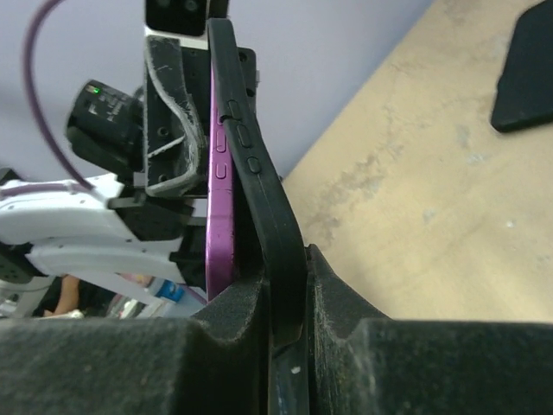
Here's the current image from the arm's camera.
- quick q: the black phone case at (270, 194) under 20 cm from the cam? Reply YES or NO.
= YES
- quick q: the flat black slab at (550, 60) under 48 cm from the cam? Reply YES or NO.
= YES
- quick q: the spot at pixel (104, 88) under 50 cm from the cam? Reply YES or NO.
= YES
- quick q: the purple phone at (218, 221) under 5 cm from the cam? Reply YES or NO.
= NO
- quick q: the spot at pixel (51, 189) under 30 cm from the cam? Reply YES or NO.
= NO
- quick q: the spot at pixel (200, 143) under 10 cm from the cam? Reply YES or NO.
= NO
